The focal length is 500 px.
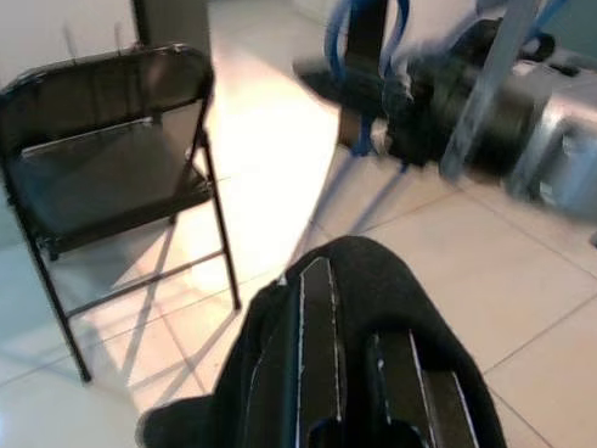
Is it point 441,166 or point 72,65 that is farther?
point 72,65

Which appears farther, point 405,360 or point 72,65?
point 72,65

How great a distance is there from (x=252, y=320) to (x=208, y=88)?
3.009 ft

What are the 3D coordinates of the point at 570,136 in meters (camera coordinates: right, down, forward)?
(0.141, -0.045, 0.254)

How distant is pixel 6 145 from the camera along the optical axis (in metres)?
0.894

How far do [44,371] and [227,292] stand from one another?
0.460 meters

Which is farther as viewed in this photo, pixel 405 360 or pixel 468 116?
pixel 468 116

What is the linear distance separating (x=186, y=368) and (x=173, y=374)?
0.104ft

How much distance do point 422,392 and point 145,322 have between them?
1263mm

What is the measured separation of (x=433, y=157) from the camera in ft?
0.934

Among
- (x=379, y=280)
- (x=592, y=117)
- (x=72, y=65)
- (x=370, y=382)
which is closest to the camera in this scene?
(x=370, y=382)

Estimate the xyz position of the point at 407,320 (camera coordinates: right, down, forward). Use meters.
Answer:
(0.018, 0.016, 0.080)

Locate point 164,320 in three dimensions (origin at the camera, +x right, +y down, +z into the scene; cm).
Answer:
(-33.5, 24.2, 125.1)

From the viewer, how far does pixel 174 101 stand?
0.964 metres

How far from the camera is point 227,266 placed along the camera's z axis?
1.214 meters

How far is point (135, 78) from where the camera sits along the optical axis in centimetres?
90.4

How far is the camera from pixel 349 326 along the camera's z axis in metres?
0.081

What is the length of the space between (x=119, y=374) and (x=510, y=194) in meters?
1.060

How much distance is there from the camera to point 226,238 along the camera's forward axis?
1199 mm

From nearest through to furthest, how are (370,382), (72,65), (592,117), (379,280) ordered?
(370,382) → (379,280) → (592,117) → (72,65)

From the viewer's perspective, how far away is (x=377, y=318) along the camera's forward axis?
0.267 feet

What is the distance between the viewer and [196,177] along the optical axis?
109.8 cm

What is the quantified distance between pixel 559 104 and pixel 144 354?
110.5 cm
